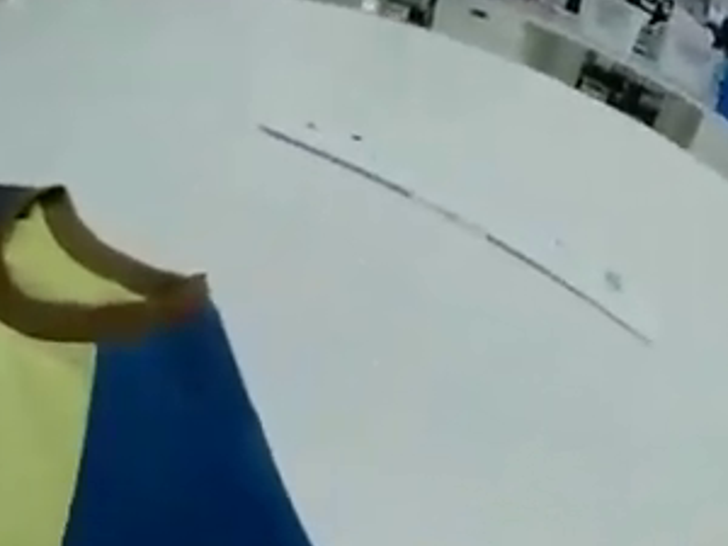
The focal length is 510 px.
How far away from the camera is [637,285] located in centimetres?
30.1

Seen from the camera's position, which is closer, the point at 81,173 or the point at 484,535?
the point at 484,535

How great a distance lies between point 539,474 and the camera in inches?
6.81

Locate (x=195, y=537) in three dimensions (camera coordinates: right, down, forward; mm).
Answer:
(-47, 74, 125)

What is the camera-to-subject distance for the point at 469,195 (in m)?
0.335

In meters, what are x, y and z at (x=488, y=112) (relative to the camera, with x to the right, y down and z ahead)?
(0.130, -0.167, 0.502)

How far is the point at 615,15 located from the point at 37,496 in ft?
7.421

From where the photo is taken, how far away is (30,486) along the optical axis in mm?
122

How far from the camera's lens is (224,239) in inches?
9.66

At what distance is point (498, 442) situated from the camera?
181 mm

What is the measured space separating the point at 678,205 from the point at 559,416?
382 millimetres

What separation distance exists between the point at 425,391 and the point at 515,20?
2.148 metres

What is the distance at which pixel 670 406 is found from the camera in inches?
8.67

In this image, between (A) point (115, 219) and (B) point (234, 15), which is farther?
(B) point (234, 15)

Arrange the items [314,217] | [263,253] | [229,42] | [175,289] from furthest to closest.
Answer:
[229,42] → [314,217] → [263,253] → [175,289]

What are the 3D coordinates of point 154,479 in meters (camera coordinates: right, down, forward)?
(-0.063, 0.061, 0.136)

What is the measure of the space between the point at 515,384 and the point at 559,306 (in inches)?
2.83

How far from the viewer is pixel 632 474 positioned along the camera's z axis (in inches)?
7.14

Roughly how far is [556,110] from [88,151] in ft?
1.731

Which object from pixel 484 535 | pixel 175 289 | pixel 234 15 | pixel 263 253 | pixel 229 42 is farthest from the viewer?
pixel 234 15

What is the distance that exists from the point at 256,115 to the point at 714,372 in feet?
1.184

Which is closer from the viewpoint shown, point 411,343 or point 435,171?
point 411,343

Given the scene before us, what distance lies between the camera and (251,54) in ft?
1.723
